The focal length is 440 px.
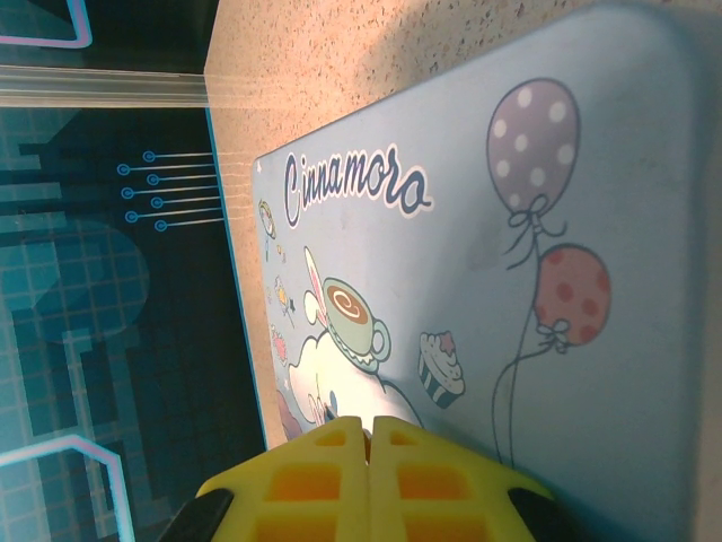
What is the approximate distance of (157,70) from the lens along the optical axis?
66.3 centimetres

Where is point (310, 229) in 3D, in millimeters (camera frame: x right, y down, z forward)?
(-15, -13, 128)

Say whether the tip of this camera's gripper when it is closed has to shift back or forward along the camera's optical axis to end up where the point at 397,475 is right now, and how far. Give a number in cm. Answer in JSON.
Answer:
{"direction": "back", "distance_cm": 2.5}

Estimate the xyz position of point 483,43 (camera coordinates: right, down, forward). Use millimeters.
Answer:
(44, -85, 161)

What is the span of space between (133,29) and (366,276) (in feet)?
2.076

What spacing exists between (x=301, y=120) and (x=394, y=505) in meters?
0.313

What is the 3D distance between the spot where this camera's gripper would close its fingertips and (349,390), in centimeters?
2.8

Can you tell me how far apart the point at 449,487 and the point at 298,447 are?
0.086ft

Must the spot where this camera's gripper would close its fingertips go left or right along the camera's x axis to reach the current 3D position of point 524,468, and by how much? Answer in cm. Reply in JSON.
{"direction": "right", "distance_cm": 2.4}

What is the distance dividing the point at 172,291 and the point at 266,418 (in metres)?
0.247

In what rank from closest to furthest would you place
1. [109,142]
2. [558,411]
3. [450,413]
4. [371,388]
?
[558,411], [450,413], [371,388], [109,142]

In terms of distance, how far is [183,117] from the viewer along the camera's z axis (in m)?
0.710

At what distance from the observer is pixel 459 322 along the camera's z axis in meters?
0.077

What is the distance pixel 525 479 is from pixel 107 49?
729 mm

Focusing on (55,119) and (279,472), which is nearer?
(279,472)

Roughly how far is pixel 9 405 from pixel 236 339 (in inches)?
12.16

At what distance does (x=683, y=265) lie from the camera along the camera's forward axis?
4.7 cm

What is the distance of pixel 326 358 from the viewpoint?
0.130m

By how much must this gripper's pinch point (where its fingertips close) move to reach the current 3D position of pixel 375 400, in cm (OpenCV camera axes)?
(0.2, -0.4, 1.5)

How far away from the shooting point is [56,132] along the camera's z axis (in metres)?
0.634

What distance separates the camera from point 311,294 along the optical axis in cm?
13.3

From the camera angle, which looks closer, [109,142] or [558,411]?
[558,411]

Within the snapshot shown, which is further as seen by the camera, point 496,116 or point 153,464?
point 153,464

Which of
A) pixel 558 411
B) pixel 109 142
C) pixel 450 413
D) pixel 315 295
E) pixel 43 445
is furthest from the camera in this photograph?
pixel 109 142

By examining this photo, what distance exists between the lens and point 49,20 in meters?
0.523

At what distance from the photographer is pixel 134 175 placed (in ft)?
2.216

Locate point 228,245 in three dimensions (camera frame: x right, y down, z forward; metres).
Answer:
(-0.222, -0.049, 0.729)
